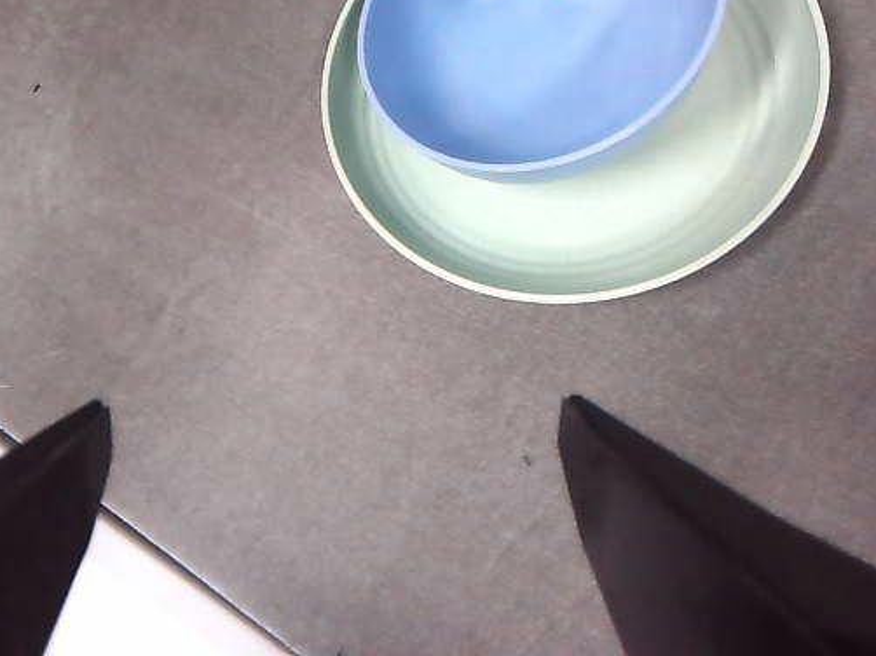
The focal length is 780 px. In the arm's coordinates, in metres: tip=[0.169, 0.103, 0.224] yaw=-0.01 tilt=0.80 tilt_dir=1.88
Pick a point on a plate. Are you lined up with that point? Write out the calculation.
Plate: pixel (742, 168)
Spot straight below the gripper: (495, 502)
Gap right in the image ≈ 0.106 m
Gap up in the image ≈ 0.125 m
Image right, in the arm's axes = (cos(yaw), sin(yaw)) = (cos(-0.01), sin(-0.01)) = (1.000, -0.010)
Image up, in the arm's axes = (-sin(yaw), cos(yaw)) = (0.010, 1.000)
Move = gap right · image right + gap up · image up = 0.106 · (1.000, -0.010) + 0.125 · (0.010, 1.000) = (0.107, 0.124) m
New position = tip + move = (0.169, 0.103) + (0.107, 0.124) = (0.276, 0.227) m
Length of the move = √(0.107² + 0.124²) = 0.164 m
Lined up (within 0.02 m)? 0.164 ≥ 0.02, so no
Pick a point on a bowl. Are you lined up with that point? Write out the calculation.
Bowl: pixel (548, 11)
Spot straight below the gripper: (495, 502)
Gap right in the image ≈ 0.040 m
Gap up in the image ≈ 0.210 m
Image right, in the arm's axes = (cos(yaw), sin(yaw)) = (cos(-0.01), sin(-0.01)) = (1.000, -0.010)
Image up, in the arm's axes = (-sin(yaw), cos(yaw)) = (0.010, 1.000)
Move = gap right · image right + gap up · image up = 0.040 · (1.000, -0.010) + 0.210 · (0.010, 1.000) = (0.042, 0.210) m
New position = tip + move = (0.169, 0.103) + (0.042, 0.210) = (0.211, 0.313) m
Length of the move = √(0.042² + 0.210²) = 0.214 m
Lined up (within 0.02 m)? 0.214 ≥ 0.02, so no
